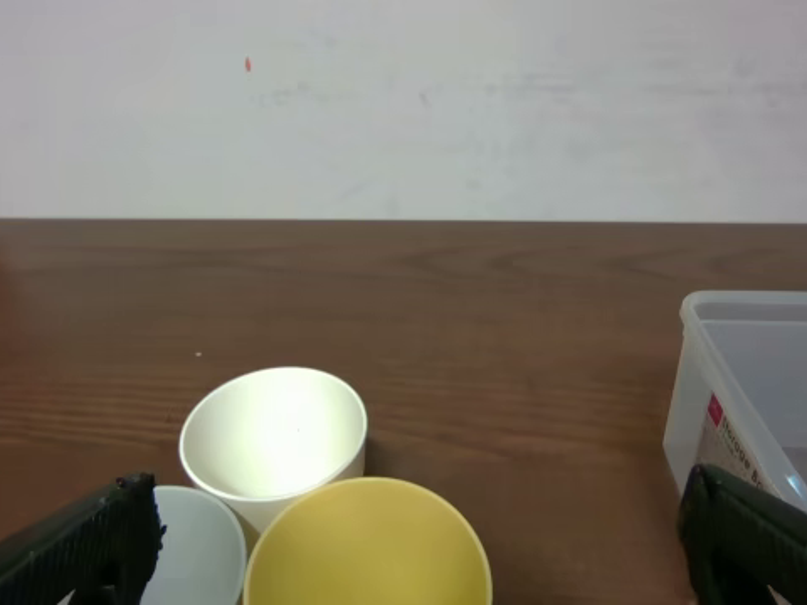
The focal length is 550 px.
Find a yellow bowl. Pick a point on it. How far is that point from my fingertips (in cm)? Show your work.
Where the fingertips would meet: at (404, 496), depth: about 9.5 cm
Yellow bowl: at (369, 545), depth: about 20.4 cm
Ahead = object depth - fingertip depth = 20.4 - 9.5 = 10.9 cm
Right of the fingertips: about -1.4 cm
Down from the fingertips: about 5.7 cm
Distance = sqrt(ahead^2 + right^2 + down^2) = sqrt(10.9^2 + (-1.4)^2 + 5.7^2) = 12.4 cm
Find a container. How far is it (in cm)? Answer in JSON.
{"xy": [806, 404], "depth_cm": 30.6}
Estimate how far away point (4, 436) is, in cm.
34.3
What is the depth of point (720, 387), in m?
0.221
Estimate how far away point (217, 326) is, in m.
0.446
